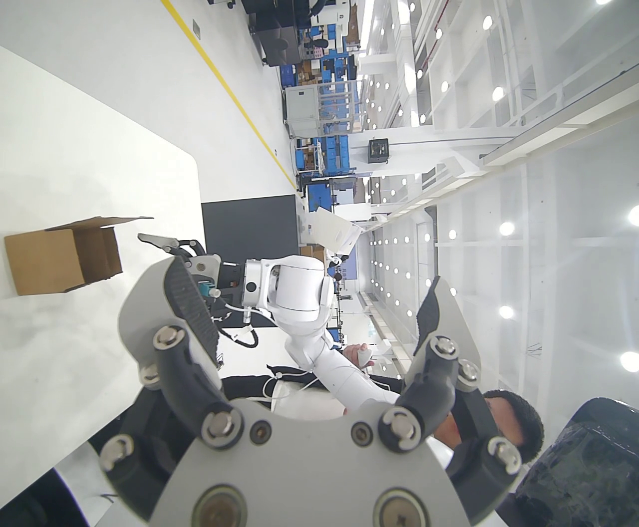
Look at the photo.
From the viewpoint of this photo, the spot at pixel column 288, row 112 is 5.46 m away.
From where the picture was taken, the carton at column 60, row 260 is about 0.28 m away.
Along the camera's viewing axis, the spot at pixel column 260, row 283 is 0.35 m out.
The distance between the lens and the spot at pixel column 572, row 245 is 2.87 m.
